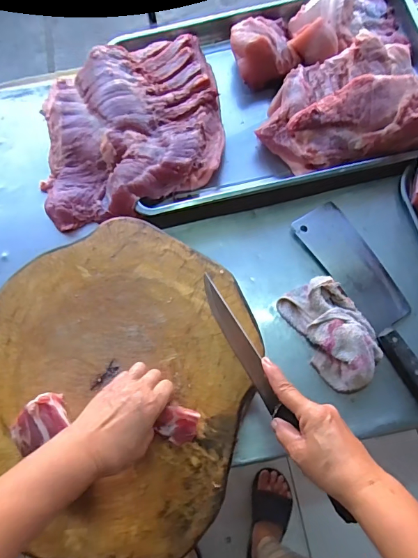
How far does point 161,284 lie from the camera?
545 millimetres

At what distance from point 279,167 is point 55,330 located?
46.4cm

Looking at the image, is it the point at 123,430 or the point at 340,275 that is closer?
the point at 123,430

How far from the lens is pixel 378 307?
0.605 m

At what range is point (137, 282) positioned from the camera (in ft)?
1.798

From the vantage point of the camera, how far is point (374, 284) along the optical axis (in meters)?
0.620

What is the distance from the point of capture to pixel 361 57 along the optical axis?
66.2 cm

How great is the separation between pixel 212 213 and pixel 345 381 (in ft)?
1.102

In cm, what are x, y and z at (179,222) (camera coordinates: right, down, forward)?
(-4.9, -9.4, 65.2)

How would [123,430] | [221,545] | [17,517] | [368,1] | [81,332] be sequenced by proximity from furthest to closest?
1. [221,545]
2. [368,1]
3. [81,332]
4. [123,430]
5. [17,517]

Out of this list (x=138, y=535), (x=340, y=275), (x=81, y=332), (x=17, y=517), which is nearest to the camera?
(x=17, y=517)

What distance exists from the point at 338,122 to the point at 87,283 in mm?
471

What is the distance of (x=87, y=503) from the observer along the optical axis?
0.468 m

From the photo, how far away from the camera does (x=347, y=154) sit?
0.644 meters

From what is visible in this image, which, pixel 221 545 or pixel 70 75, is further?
pixel 221 545

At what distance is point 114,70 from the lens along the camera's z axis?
0.694 metres

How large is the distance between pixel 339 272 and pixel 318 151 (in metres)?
0.203

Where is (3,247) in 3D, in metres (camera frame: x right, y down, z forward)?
(-0.361, -0.055, 0.687)

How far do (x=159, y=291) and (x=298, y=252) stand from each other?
249 mm

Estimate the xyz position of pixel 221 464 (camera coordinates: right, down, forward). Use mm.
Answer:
(15, 225, 473)

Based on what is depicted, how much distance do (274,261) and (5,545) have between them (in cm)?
49.8

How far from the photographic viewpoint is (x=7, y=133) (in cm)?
75.2

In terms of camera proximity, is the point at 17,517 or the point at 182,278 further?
the point at 182,278
